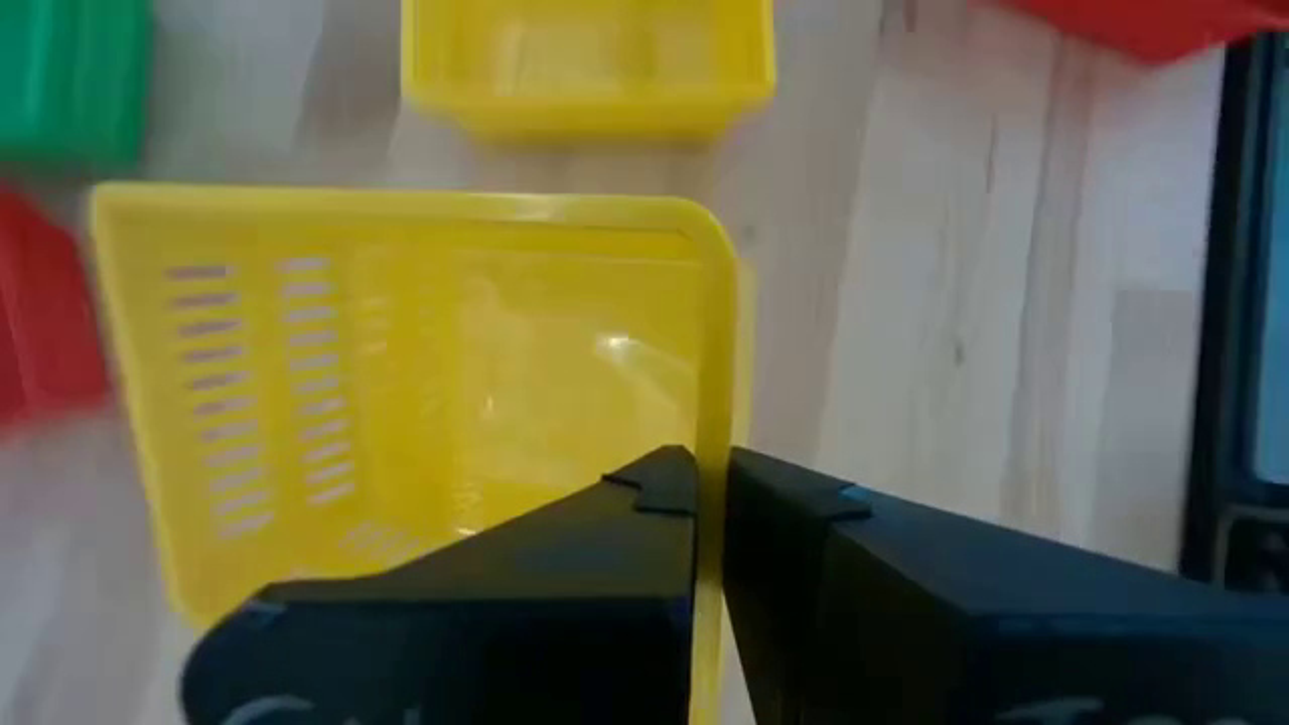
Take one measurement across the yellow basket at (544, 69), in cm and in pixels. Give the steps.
Physical span ≈ 15.8 cm
Edge pixels: (403, 69), (774, 69)
Span in pixels = 774 − 403 = 371 px
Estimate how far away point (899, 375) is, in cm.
32.9
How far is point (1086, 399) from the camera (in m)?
0.34
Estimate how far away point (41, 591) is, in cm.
29.6
